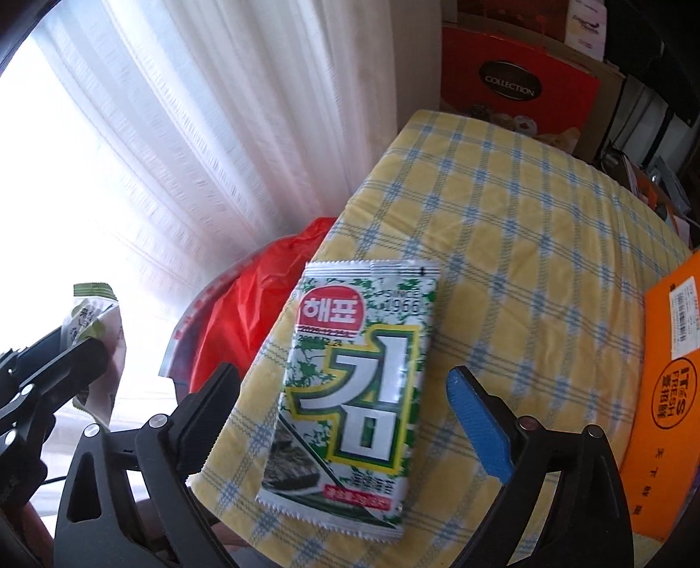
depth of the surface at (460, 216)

153 millimetres.

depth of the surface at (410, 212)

161 millimetres.

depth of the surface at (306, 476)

109 millimetres.

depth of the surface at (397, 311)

133 millimetres.

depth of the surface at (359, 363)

127 millimetres.

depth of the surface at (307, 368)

132 millimetres.

